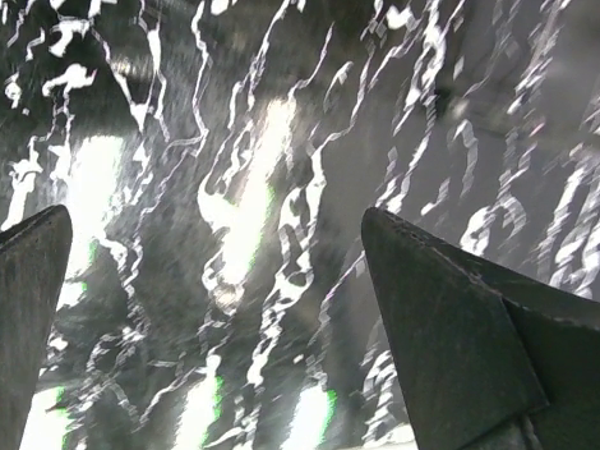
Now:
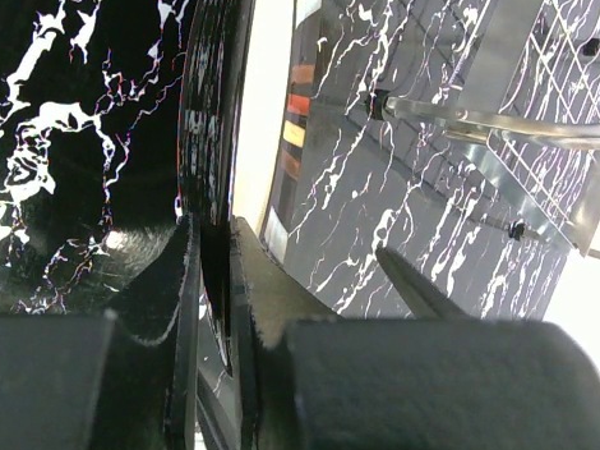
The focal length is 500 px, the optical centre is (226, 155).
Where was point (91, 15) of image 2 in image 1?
[64, 146]
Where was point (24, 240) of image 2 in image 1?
[62, 346]
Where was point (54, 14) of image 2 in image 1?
[27, 158]
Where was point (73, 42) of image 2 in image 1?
[54, 175]
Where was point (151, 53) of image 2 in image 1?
[137, 155]
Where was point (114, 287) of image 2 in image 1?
on the gripper
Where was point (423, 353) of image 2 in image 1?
on the gripper
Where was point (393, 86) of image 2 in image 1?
[459, 80]
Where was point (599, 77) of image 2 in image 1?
out of view
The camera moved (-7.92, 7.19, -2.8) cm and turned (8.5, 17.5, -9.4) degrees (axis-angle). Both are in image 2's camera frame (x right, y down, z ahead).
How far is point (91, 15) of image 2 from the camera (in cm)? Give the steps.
Match in image 1: (64, 146)
Lens distortion: small
Without the rotation = (64, 146) rotated by (-8.5, -17.5, 9.4) degrees = (-133, 180)
Disparity in x = -133 - 91 = -224 px
Pixels from centre = -133 - 226 = -359 px
Depth = (focal length * move right - pixels from centre * move ahead) / disparity = (500 * (-7.92) - (-359) * (-2.8)) / (-224) = (-3960 - 1005.2) / (-224) = -4965.2 / (-224) = 22.2 cm
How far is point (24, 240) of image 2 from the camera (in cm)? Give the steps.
Match in image 1: (62, 346)
Lens distortion: small
Without the rotation = (62, 346) rotated by (-8.5, -17.5, 9.4) degrees = (-202, 431)
Disparity in x = -202 - 24 = -226 px
Pixels from centre = -202 - 226 = -428 px
Depth = (focal length * move right - pixels from centre * move ahead) / disparity = (500 * (-7.92) - (-428) * (-2.8)) / (-226) = (-3960 - 1198.4) / (-226) = -5158.4 / (-226) = 22.8 cm
